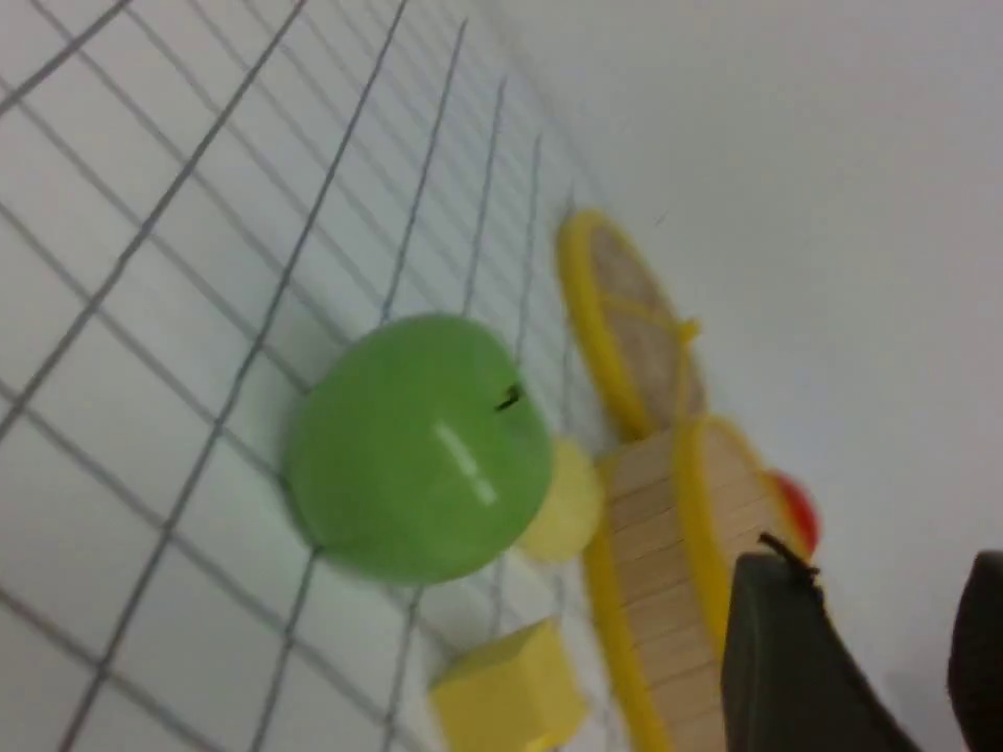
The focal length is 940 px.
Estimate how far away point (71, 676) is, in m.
0.199
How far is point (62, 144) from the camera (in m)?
0.260
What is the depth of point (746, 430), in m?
0.933
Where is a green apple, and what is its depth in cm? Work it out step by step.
Pixel: (420, 448)
Edges: (354, 345), (471, 572)
Apparent size = sqrt((471 - 354)**2 + (572 - 345)**2) = 255 px
Actual size ~ 7.5 cm
Depth = focal length * actual size / apparent size = 940 * 7.5 / 255 = 27.6 cm
